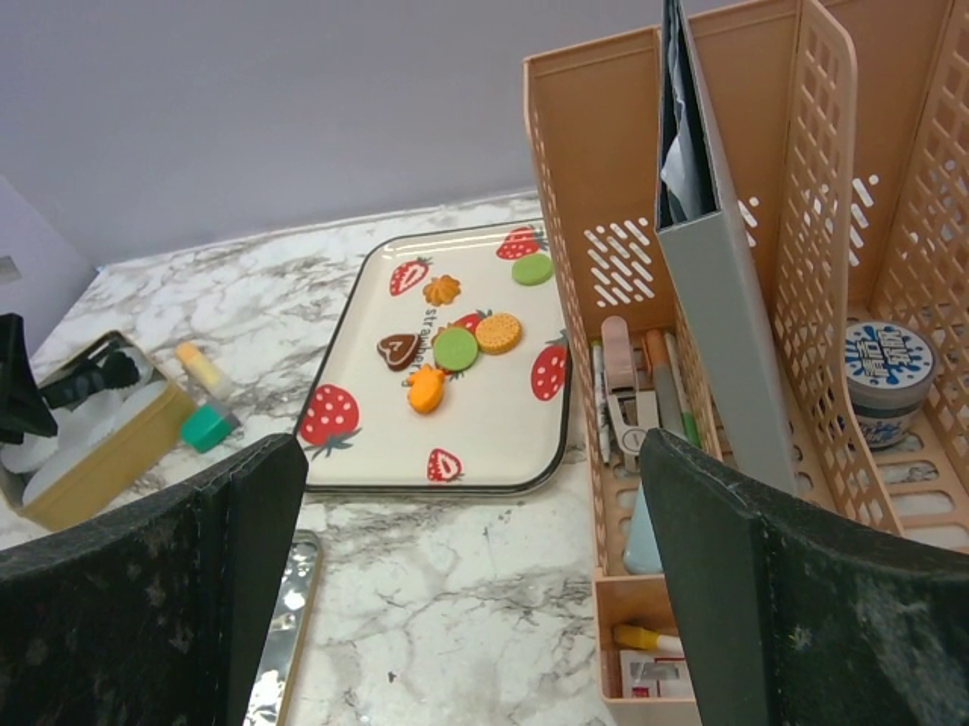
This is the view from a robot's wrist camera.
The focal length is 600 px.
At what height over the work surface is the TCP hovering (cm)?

30.3 cm.

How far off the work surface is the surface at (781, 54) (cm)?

24.1 cm.

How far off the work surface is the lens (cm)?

42.2 cm.

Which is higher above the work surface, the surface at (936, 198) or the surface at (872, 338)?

The surface at (936, 198).

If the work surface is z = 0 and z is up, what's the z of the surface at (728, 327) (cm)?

26.1 cm.

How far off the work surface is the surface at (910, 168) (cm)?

14.9 cm.

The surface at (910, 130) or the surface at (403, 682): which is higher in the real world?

The surface at (910, 130).

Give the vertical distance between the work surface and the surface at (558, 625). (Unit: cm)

0.0 cm.

